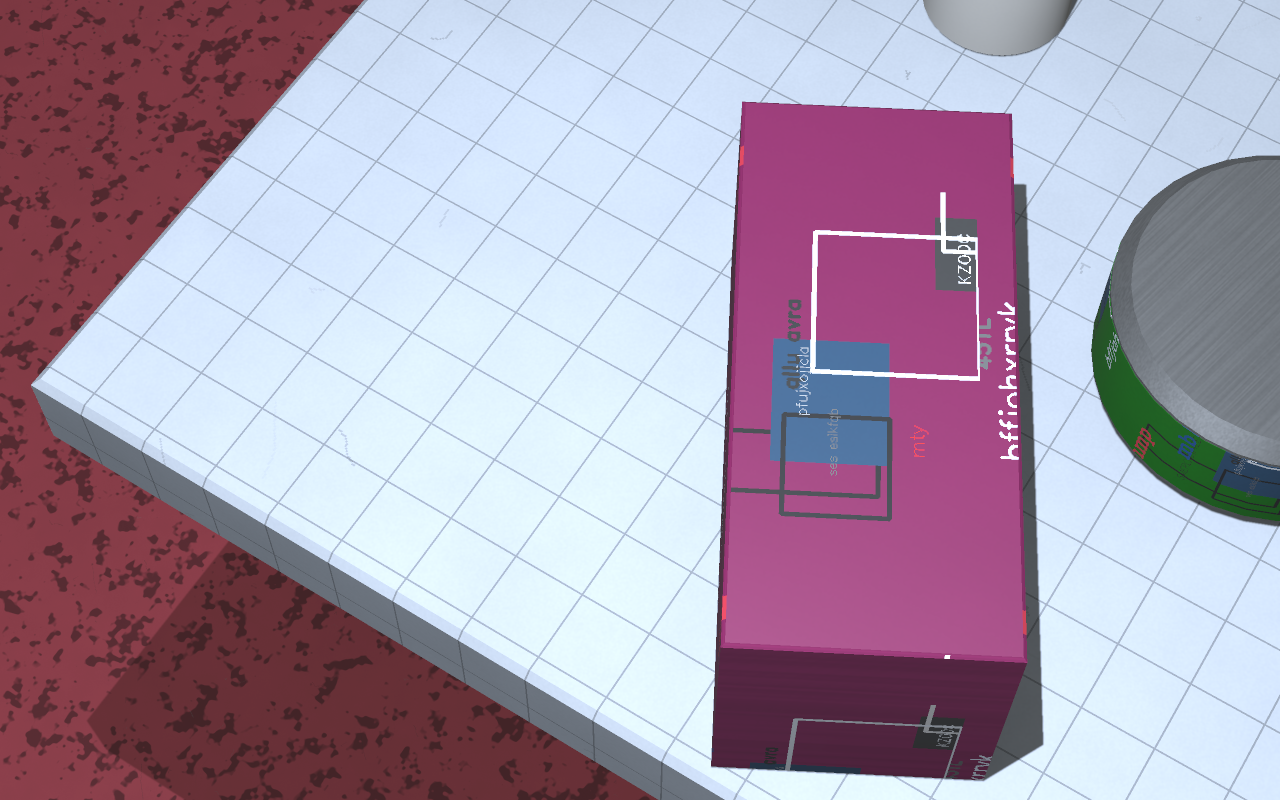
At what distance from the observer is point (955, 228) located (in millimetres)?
516

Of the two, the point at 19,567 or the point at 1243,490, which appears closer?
the point at 1243,490

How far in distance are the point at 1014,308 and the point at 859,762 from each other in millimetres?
105

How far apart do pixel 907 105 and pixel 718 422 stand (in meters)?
0.106

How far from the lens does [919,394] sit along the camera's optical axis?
0.496 m

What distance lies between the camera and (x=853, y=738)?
1.668 feet

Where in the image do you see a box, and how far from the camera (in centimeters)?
(871, 445), 49.0 centimeters

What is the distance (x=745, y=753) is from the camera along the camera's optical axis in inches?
20.46

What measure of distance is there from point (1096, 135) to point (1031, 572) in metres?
0.126

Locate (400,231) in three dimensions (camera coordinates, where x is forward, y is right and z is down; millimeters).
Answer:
(597, -60, -42)

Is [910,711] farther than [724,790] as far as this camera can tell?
No

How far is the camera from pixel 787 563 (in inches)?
18.78

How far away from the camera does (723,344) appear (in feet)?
1.907

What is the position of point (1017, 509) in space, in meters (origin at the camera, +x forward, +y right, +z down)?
(0.483, 0.077, 0.022)

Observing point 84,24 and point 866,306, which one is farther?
point 84,24

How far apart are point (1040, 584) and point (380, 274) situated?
17.8 cm

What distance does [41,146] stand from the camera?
1718 millimetres

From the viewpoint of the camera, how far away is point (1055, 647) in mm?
543
